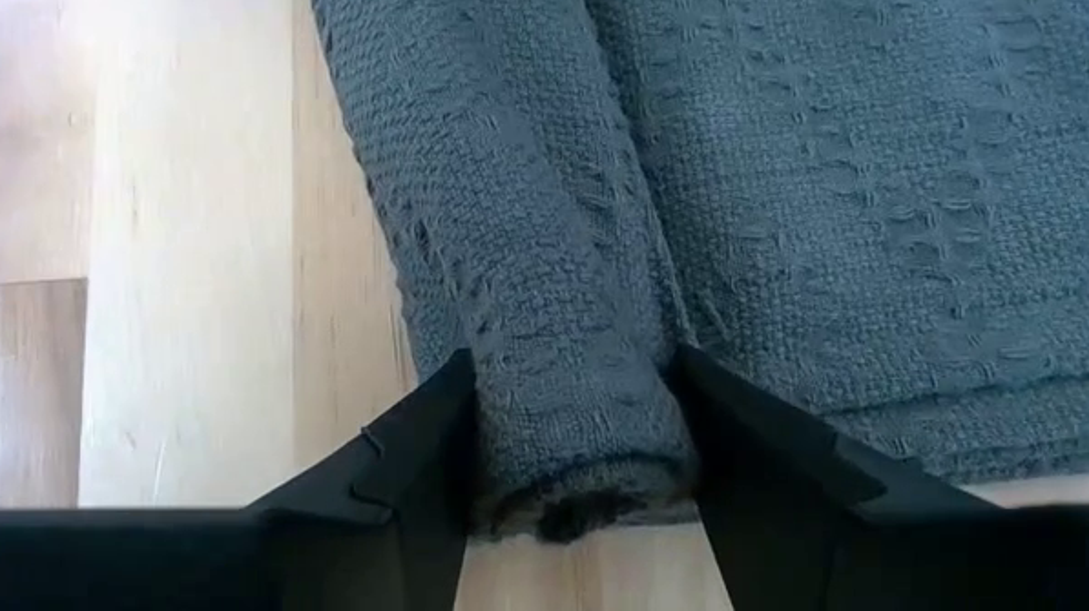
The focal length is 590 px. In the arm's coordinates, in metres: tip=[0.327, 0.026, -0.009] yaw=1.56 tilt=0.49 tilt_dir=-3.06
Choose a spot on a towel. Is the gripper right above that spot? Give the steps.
Towel: pixel (823, 172)
Going straight down, the gripper lands at: (589, 385)
Gap right in the image ≈ 0.050 m
Gap up in the image ≈ 0.045 m
Image right, in the arm's axes = (cos(yaw), sin(yaw)) = (cos(1.56), sin(1.56)) = (0.011, 1.000)
Image up, in the arm's axes = (-sin(yaw), cos(yaw)) = (-1.000, 0.011)
Move = gap right · image right + gap up · image up = 0.050 · (0.011, 1.000) + 0.045 · (-1.000, 0.011) = (-0.044, 0.050) m
New position = tip + move = (0.327, 0.026) + (-0.044, 0.050) = (0.283, 0.076) m
Distance to move = √((-0.044)² + 0.050²) = 0.067 m
Lined up (within 0.02 m)? 0.067 ≥ 0.02, so no
